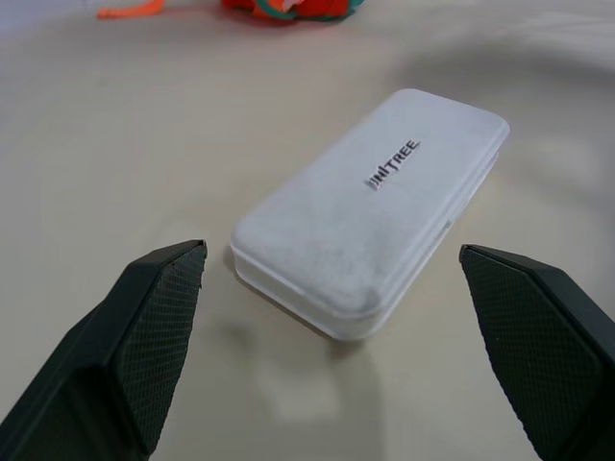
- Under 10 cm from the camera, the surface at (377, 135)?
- no
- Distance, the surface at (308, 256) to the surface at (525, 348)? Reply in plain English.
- Around 9.2 cm, point to point.
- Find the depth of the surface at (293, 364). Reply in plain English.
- Around 15.3 cm.
